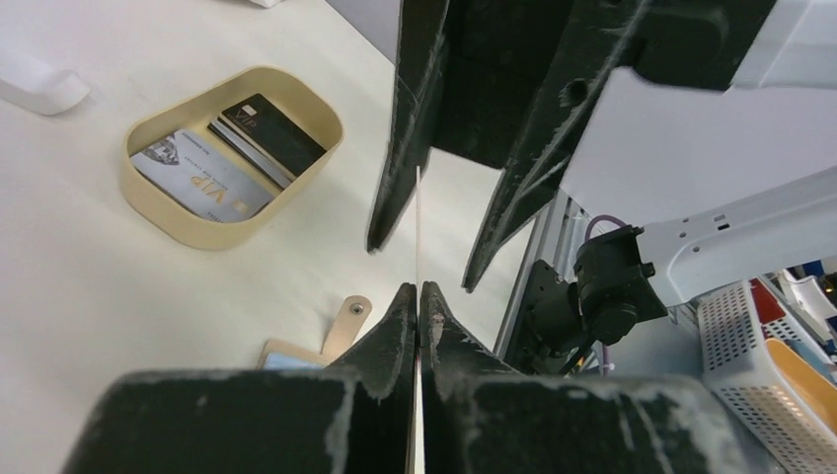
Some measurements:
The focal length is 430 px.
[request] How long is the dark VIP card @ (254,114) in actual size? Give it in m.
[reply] 0.083
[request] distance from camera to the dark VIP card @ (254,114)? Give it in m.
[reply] 0.384
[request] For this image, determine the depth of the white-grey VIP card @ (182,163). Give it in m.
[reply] 0.313
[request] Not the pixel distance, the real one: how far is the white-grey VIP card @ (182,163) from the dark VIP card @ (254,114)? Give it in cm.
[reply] 9.5
